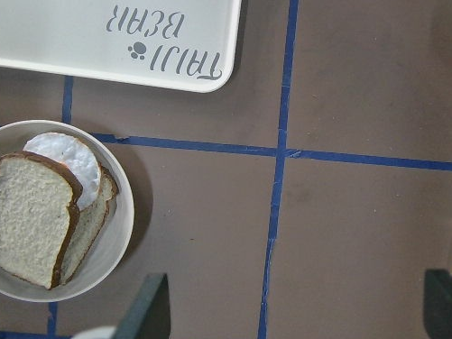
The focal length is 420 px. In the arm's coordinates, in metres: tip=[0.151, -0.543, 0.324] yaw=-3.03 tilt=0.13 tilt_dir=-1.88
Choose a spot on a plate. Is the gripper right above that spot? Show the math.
Plate: at (6, 139)
Spot straight below the gripper: (259, 182)
Gap right in the picture ~ -0.274 m
Gap up in the picture ~ 0.056 m
Picture right, in the arm's axes = (cos(yaw), sin(yaw)) = (cos(-3.03), sin(-3.03)) = (-0.994, -0.111)
Picture up, in the arm's axes = (-sin(yaw), cos(yaw)) = (0.111, -0.994)
Move = gap right * picture right + gap up * picture up = -0.274 * (-0.994, -0.111) + 0.056 * (0.111, -0.994) = (0.279, -0.025) m
Goal = tip + move = (0.151, -0.543) + (0.279, -0.025) = (0.430, -0.568) m
Length of the move = sqrt(0.279**2 + (-0.025)**2) = 0.280 m
Lined up (within 0.02 m)? 0.280 >= 0.02, so no
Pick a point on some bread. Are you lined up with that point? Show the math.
Bread: at (27, 215)
Spot straight below the gripper: (259, 182)
Gap right in the picture ~ -0.243 m
Gap up in the picture ~ -0.023 m
Picture right, in the arm's axes = (cos(yaw), sin(yaw)) = (cos(-3.03), sin(-3.03)) = (-0.994, -0.111)
Picture up, in the arm's axes = (-sin(yaw), cos(yaw)) = (0.111, -0.994)
Move = gap right * picture right + gap up * picture up = -0.243 * (-0.994, -0.111) + (-0.023) * (0.111, -0.994) = (0.239, 0.050) m
Goal = tip + move = (0.151, -0.543) + (0.239, 0.050) = (0.390, -0.493) m
Length of the move = sqrt(0.239**2 + 0.050**2) = 0.244 m
Lined up (within 0.02 m)? 0.244 >= 0.02, so no
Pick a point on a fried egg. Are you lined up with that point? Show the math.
Fried egg: at (59, 147)
Spot straight below the gripper: (259, 182)
Gap right in the picture ~ -0.214 m
Gap up in the picture ~ 0.046 m
Picture right, in the arm's axes = (cos(yaw), sin(yaw)) = (cos(-3.03), sin(-3.03)) = (-0.994, -0.111)
Picture up, in the arm's axes = (-sin(yaw), cos(yaw)) = (0.111, -0.994)
Move = gap right * picture right + gap up * picture up = -0.214 * (-0.994, -0.111) + 0.046 * (0.111, -0.994) = (0.218, -0.022) m
Goal = tip + move = (0.151, -0.543) + (0.218, -0.022) = (0.369, -0.565) m
Length of the move = sqrt(0.218**2 + (-0.022)**2) = 0.219 m
Lined up (within 0.02 m)? 0.219 >= 0.02, so no
